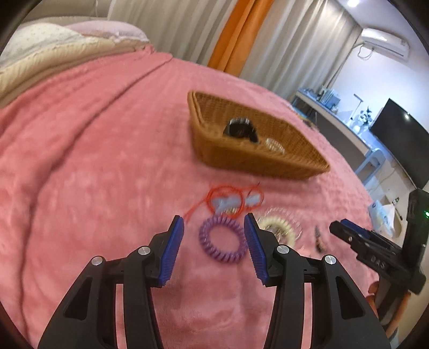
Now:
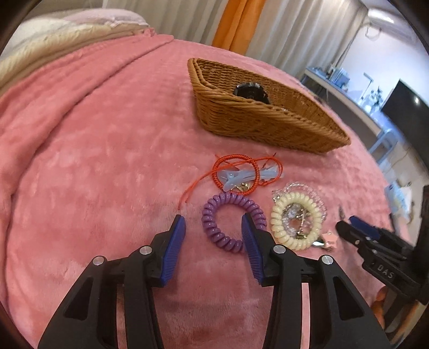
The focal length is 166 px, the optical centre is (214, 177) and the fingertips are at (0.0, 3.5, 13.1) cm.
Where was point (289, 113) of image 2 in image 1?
[274, 148]
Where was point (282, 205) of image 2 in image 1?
[262, 226]
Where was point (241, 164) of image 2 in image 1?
[230, 192]
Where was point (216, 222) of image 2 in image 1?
[210, 238]
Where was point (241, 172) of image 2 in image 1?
[230, 199]
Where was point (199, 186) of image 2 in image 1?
[196, 211]
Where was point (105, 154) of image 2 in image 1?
[118, 179]
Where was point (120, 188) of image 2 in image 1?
[133, 211]
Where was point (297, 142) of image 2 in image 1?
[280, 171]
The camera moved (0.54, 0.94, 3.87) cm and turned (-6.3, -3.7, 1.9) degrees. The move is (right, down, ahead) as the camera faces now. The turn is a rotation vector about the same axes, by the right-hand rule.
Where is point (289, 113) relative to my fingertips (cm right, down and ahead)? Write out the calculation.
Same point in image 1: (274, 148)
Lens distortion: too large to triangulate
Depth ~ 16.2 cm
Right of the camera ~ 8.5 cm
Down from the camera ~ -7.2 cm
Offset = (right, down, depth) - fingertips = (8.5, -7.2, 16.2) - (0.0, 3.5, 13.1) = (8.5, -10.7, 3.1) cm
Would the fingertips close on that exact spot? no
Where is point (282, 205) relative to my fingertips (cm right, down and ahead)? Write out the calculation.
Same point in image 1: (262, 226)
Lens distortion: small
With the camera's turn undone = (262, 226) rotated by (6.3, 3.7, -1.9) degrees = (274, 206)
Parallax in x = 274 - 282 = -8 px, too small to triangulate
Depth ~ 13.4 cm
Right of the camera ~ 5.9 cm
Down from the camera ~ 2.4 cm
Offset = (right, down, depth) - fingertips = (5.9, 2.4, 13.4) - (0.0, 3.5, 13.1) = (5.9, -1.1, 0.3) cm
Would the fingertips close on that exact spot? no
